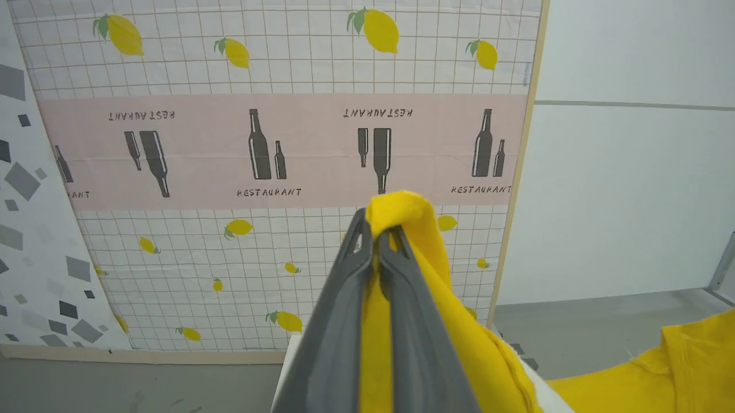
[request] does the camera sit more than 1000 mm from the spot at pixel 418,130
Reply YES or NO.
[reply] NO
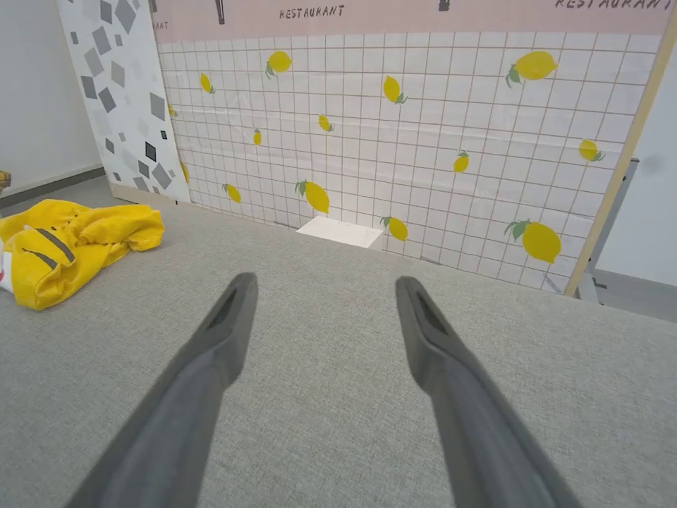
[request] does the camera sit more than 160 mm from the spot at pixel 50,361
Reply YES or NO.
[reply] YES
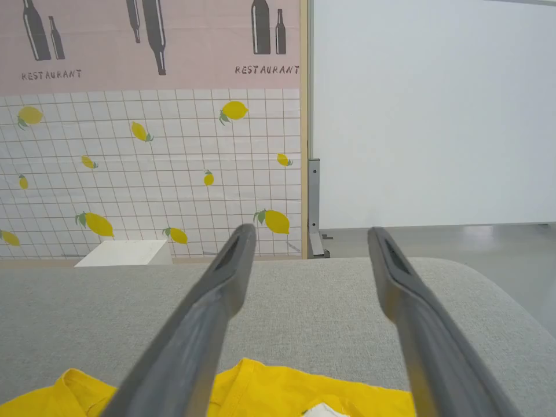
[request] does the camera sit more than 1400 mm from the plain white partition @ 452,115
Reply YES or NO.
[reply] NO
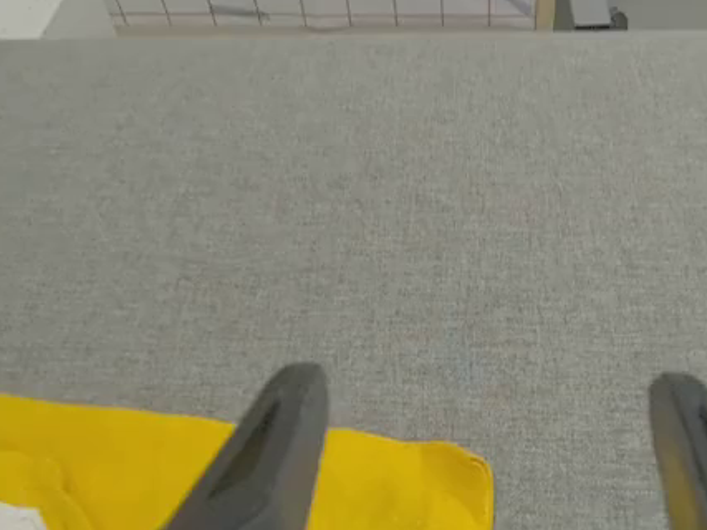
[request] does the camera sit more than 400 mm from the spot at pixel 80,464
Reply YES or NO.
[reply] NO
